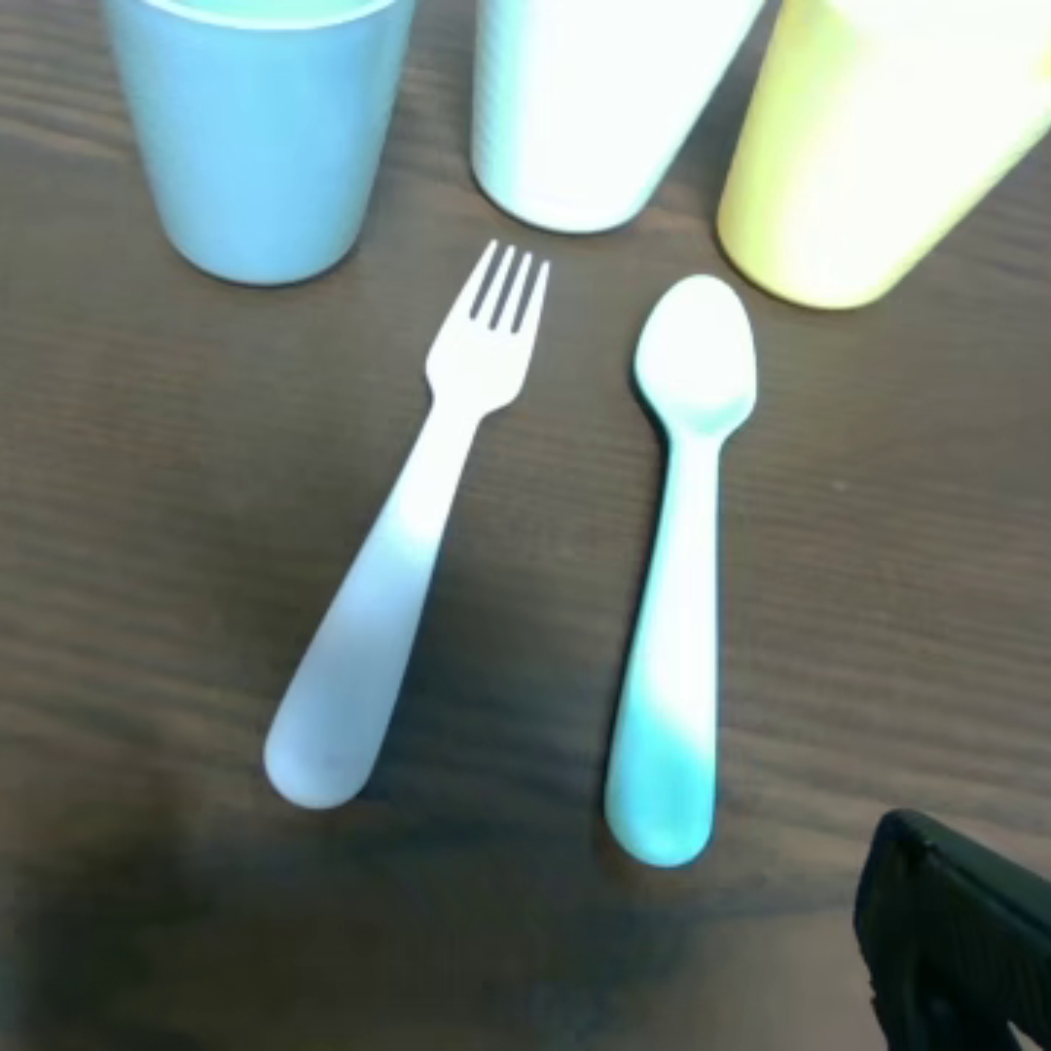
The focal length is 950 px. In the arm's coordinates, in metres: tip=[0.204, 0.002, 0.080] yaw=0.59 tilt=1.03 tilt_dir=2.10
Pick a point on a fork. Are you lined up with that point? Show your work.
Fork: at (325, 734)
Where the gripper would land, going straight down: (331, 986)
Error right in the image ~ -0.004 m
Error up in the image ~ 0.047 m
Image right, in the arm's axes = (cos(yaw), sin(yaw)) = (cos(0.59), sin(0.59)) = (0.831, 0.556)
Image up, in the arm's axes = (-sin(yaw), cos(yaw)) = (-0.556, 0.831)
Move = error right * image right + error up * image up = -0.004 * (0.831, 0.556) + 0.047 * (-0.556, 0.831) = (-0.029, 0.037) m
Target = tip + move = (0.204, 0.002) + (-0.029, 0.037) = (0.175, 0.039) m
Distance to move = sqrt((-0.029)**2 + 0.037**2) = 0.047 m
Lined up (within 0.02 m)? 0.047 >= 0.02, so no
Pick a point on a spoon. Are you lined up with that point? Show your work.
Spoon: at (696, 363)
Where the gripper would land, going straight down: (331, 986)
Error right in the image ~ 0.090 m
Error up in the image ~ 0.152 m
Image right, in the arm's axes = (cos(yaw), sin(yaw)) = (cos(0.59), sin(0.59)) = (0.831, 0.556)
Image up, in the arm's axes = (-sin(yaw), cos(yaw)) = (-0.556, 0.831)
Move = error right * image right + error up * image up = 0.090 * (0.831, 0.556) + 0.152 * (-0.556, 0.831) = (-0.010, 0.176) m
Target = tip + move = (0.204, 0.002) + (-0.010, 0.176) = (0.194, 0.178) m
Distance to move = sqrt((-0.010)**2 + 0.176**2) = 0.176 m
Lined up (within 0.02 m)? 0.176 >= 0.02, so no
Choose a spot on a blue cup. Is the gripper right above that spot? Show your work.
Blue cup: at (261, 77)
Where the gripper would land, going straight down: (331, 986)
Error right in the image ~ -0.026 m
Error up in the image ~ 0.162 m
Image right, in the arm's axes = (cos(yaw), sin(yaw)) = (cos(0.59), sin(0.59)) = (0.831, 0.556)
Image up, in the arm's axes = (-sin(yaw), cos(yaw)) = (-0.556, 0.831)
Move = error right * image right + error up * image up = -0.026 * (0.831, 0.556) + 0.162 * (-0.556, 0.831) = (-0.112, 0.120) m
Target = tip + move = (0.204, 0.002) + (-0.112, 0.120) = (0.092, 0.122) m
Distance to move = sqrt((-0.112)**2 + 0.120**2) = 0.164 m
Lined up (within 0.02 m)? 0.164 >= 0.02, so no
